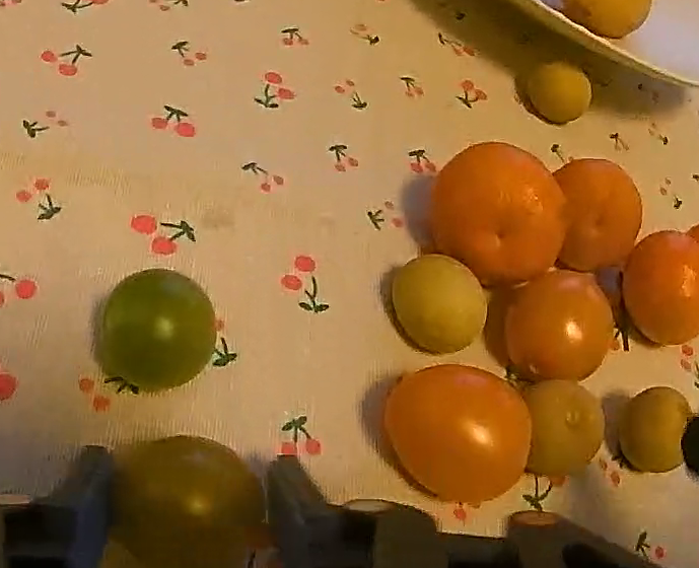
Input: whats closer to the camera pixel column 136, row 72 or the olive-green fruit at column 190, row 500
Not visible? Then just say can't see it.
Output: The olive-green fruit at column 190, row 500
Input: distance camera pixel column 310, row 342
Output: ~202 millimeters
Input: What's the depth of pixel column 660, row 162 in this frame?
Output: ~326 millimeters
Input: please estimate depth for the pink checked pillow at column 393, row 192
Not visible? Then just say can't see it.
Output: can't see it
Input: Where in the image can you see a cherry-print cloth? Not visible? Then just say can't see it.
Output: column 10, row 89
